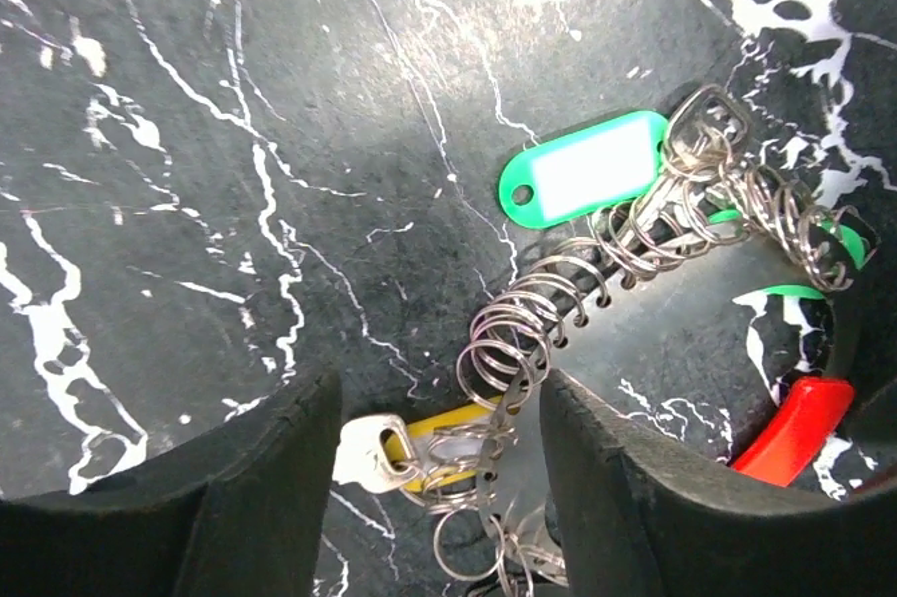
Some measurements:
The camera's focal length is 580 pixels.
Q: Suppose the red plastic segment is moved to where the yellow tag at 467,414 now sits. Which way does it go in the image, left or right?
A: Left.
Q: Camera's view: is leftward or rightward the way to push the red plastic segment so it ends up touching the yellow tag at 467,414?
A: Leftward.
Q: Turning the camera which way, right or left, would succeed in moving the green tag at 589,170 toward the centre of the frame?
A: Right.
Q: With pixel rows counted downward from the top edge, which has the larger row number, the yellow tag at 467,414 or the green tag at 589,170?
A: The yellow tag.
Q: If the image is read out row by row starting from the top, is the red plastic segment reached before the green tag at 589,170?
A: No.
